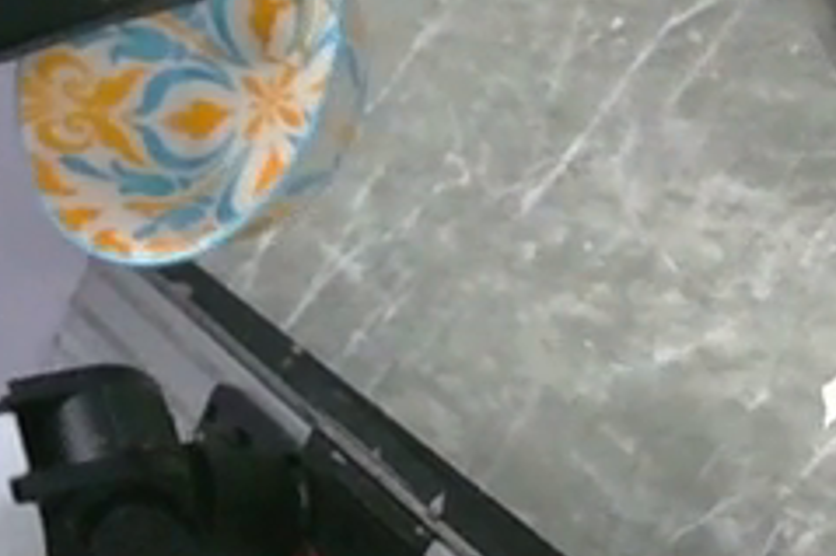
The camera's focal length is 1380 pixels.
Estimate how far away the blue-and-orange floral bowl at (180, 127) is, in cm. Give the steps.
True size ≈ 10.9 cm
Edge pixels: (17, 100), (353, 16)
Size in pixels = √((353 - 17)² + (100 - 16)²) = 346 px
Distance from the camera = focal length · true size / size in pixels = 1380 · 10.9 / 346 = 43.5 cm
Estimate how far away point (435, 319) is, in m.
0.659
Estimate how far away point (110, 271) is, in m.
0.868
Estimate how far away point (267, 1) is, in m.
0.429
